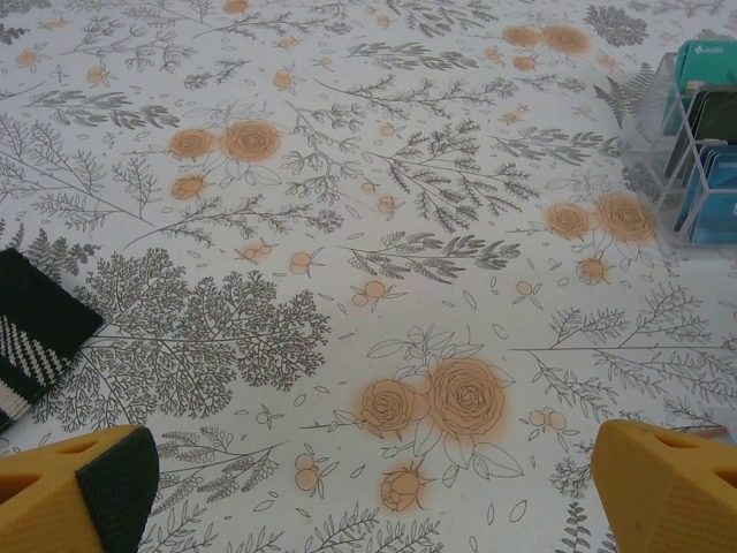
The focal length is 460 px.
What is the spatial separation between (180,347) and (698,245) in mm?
320

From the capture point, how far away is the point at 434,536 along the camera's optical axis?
20.6cm

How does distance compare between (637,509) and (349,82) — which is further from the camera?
(349,82)

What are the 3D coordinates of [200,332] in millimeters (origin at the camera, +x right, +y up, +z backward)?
(-89, -30, -247)

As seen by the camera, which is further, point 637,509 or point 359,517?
point 359,517

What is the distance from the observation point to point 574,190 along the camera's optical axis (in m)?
0.313

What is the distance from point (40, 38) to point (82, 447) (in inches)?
16.12

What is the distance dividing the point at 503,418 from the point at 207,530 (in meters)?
0.152

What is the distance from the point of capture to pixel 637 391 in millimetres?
245

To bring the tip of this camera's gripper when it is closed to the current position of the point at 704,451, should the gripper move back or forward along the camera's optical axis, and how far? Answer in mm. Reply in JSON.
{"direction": "back", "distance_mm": 19}

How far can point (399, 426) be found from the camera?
0.229 m

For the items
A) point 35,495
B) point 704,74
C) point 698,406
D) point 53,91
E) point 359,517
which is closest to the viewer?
point 35,495

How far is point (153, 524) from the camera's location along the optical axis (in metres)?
0.202

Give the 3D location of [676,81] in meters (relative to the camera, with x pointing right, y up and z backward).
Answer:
(0.200, 0.125, -0.287)

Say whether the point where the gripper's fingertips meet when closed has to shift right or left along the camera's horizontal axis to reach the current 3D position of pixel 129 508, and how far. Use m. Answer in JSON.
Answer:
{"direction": "left", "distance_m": 0.047}

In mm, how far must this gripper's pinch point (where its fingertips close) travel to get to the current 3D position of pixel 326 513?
138

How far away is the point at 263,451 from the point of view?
0.721 feet

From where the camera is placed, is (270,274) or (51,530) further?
(270,274)

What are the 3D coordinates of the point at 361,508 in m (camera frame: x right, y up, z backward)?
(-0.001, -0.108, -0.210)

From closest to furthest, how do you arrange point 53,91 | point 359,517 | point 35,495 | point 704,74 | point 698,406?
point 35,495 < point 359,517 < point 698,406 < point 704,74 < point 53,91

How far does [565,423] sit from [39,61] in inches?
17.43

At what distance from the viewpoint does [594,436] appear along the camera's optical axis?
0.232 metres

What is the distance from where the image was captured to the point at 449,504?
0.213 m

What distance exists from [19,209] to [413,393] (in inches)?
10.43

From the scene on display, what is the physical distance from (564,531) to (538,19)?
16.28 inches

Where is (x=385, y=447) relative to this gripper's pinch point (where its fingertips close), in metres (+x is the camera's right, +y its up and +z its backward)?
(0.009, -0.050, -0.130)

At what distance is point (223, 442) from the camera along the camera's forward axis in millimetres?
220
